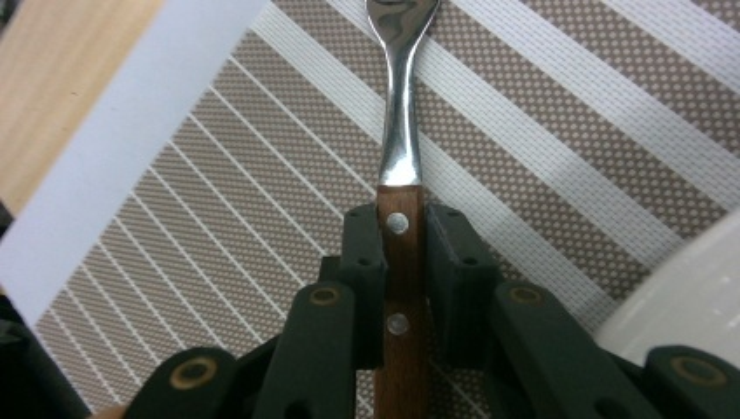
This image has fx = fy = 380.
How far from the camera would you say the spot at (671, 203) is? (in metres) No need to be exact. It's roughly 0.10 metres from the lens.
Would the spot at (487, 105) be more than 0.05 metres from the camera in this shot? Yes.
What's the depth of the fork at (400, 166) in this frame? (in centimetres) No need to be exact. I'd estimate 9 centimetres.
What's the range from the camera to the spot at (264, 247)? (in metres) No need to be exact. Estimated at 0.13 metres.
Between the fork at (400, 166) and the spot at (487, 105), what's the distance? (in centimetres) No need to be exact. Roughly 4 centimetres.
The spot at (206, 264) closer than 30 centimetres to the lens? Yes.
